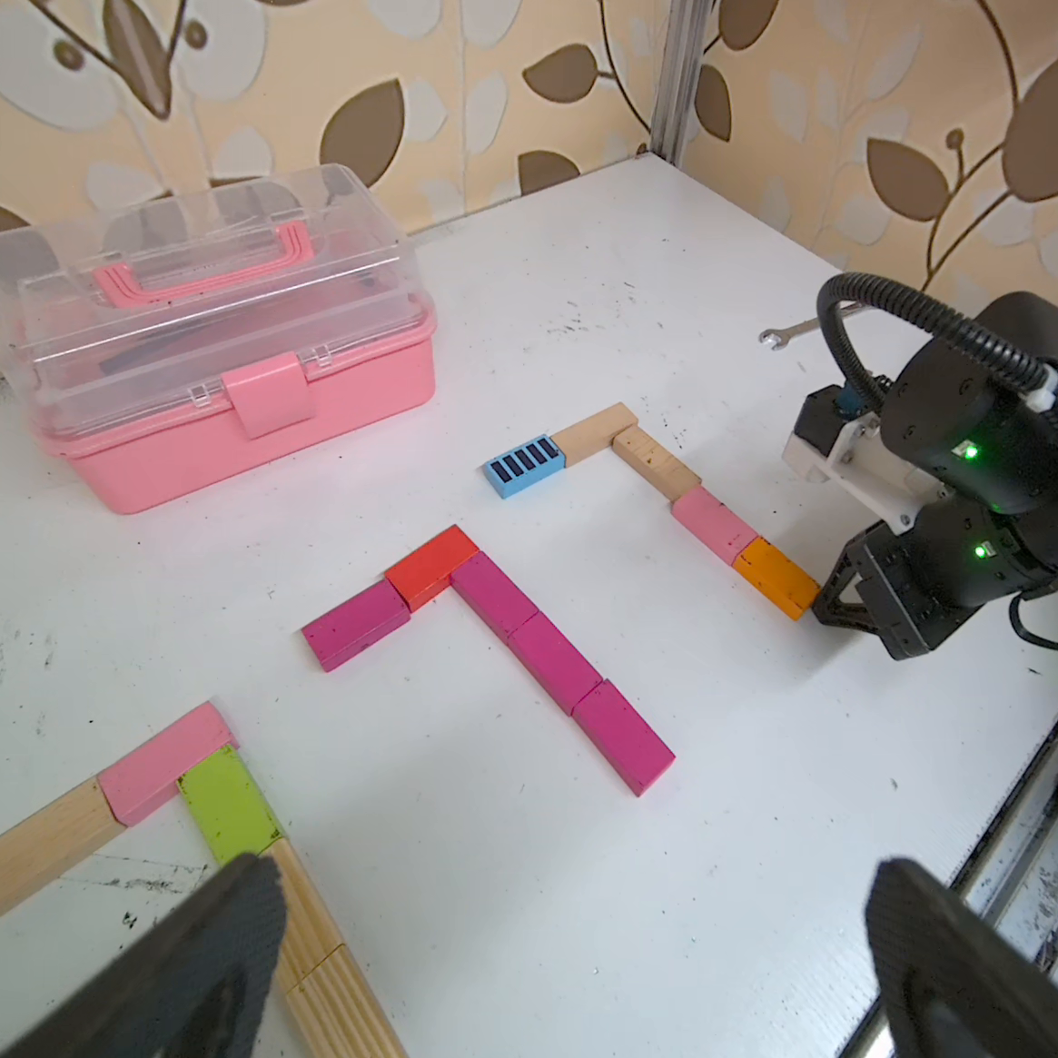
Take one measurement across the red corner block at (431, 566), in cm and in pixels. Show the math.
Actual size ~ 5.7 cm
Edges: (399, 592), (469, 538)
Size in the image = sqrt((469 - 399)**2 + (592 - 538)**2) = 88 px
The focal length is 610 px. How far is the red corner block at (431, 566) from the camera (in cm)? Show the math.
Depth = focal length * actual size / size in the image = 610 * 5.7 / 88 = 39.5 cm
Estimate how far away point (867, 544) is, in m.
0.334
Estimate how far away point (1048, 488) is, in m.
0.244
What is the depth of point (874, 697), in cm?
39.2
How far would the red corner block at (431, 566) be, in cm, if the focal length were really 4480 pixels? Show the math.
Depth = focal length * actual size / size in the image = 4480 * 5.7 / 88 = 290.2 cm
